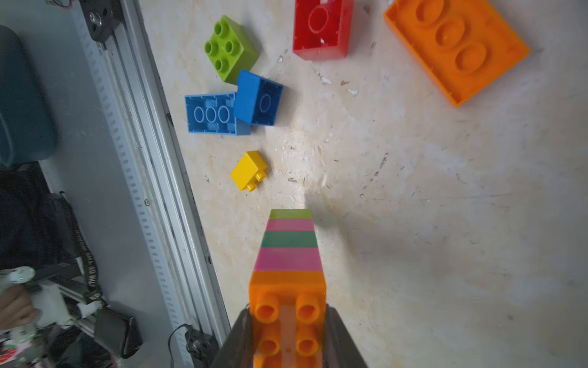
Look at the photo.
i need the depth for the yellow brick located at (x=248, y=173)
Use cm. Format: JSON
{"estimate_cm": 19.2}
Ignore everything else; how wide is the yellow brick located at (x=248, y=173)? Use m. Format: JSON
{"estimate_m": 0.035}
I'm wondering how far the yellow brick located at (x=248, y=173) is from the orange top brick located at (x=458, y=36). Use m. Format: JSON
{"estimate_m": 0.163}
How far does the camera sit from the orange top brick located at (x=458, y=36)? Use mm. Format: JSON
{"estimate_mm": 107}
